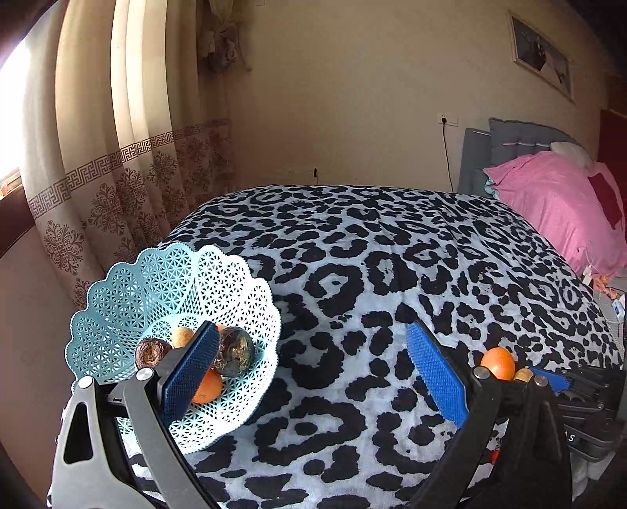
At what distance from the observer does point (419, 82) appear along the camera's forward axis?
1.180m

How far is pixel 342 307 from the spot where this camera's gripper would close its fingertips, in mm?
128

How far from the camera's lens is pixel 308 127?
1.414 metres

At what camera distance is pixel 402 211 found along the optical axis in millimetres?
424

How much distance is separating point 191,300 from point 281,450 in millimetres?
182

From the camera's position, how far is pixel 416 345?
0.329 ft

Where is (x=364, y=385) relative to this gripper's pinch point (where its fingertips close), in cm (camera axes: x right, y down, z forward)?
(4.5, 7.5, 5.1)

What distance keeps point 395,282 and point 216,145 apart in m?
1.488

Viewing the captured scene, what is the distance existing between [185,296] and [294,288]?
128 millimetres

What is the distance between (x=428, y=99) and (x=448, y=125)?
9.25 inches

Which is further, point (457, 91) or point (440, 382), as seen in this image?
point (457, 91)

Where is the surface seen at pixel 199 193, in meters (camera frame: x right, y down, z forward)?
(-0.597, -0.340, 1.165)

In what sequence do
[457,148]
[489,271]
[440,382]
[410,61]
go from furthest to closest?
1. [457,148]
2. [410,61]
3. [489,271]
4. [440,382]

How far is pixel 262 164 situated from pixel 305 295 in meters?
1.497

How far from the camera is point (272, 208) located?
43.6 cm

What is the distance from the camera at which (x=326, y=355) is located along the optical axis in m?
0.208

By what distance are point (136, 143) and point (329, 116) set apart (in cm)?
117.9

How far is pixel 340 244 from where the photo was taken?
1.097 ft

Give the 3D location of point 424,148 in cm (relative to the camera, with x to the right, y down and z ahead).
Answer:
(78.5, -75.4, 142.5)

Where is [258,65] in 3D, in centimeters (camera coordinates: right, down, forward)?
(-33.8, -121.7, 115.3)

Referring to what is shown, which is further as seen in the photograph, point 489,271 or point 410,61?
point 410,61

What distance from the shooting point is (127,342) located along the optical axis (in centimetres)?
19.1

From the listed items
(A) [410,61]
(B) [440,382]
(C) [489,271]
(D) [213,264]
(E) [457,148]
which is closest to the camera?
(B) [440,382]

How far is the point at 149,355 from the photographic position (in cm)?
16.8

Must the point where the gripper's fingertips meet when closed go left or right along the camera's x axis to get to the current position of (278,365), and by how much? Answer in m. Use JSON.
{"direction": "left", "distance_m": 0.030}

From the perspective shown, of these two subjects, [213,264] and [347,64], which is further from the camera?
[347,64]

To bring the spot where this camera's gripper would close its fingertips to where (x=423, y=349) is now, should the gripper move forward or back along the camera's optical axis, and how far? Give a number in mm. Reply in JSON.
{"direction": "back", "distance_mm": 38}
